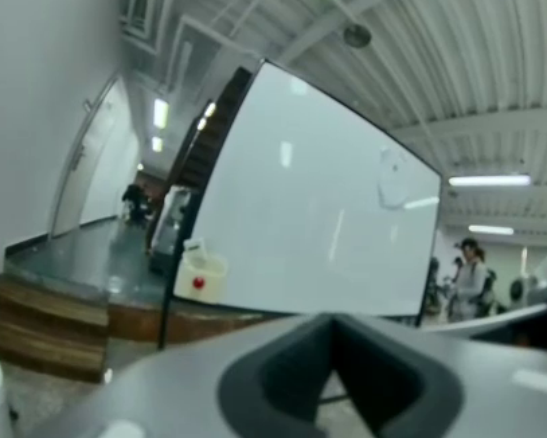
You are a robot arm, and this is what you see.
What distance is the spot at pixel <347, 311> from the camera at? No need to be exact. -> Somewhere near 79 cm.
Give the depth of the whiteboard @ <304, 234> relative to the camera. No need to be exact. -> Roughly 75 cm.
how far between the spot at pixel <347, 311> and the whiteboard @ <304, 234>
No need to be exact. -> Roughly 40 cm.
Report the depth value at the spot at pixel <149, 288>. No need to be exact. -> Roughly 198 cm from the viewpoint.
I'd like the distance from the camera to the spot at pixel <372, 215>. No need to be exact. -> About 84 cm.
